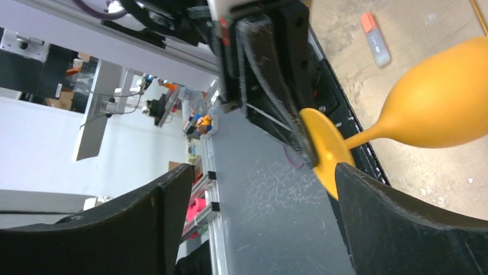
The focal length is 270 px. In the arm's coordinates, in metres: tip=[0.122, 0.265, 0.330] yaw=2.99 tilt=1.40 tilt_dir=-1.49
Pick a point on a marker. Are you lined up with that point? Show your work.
Marker: at (375, 39)
Spot straight below the gripper: (471, 209)
Gap right in the picture ~ -0.066 m
Gap up in the picture ~ 0.299 m
Picture right, in the arm's axes = (cos(yaw), sin(yaw)) = (cos(2.99), sin(2.99)) = (-0.989, 0.151)
Picture up, in the arm's axes = (-sin(yaw), cos(yaw)) = (-0.151, -0.989)
Move = gap right * picture right + gap up * picture up = -0.066 * (-0.989, 0.151) + 0.299 * (-0.151, -0.989) = (0.020, -0.306) m
New position = tip + move = (0.122, 0.265) + (0.020, -0.306) = (0.142, -0.041) m
Distance to move = sqrt(0.020**2 + (-0.306)**2) = 0.307 m
Lined up (within 0.02 m)? 0.307 >= 0.02, so no
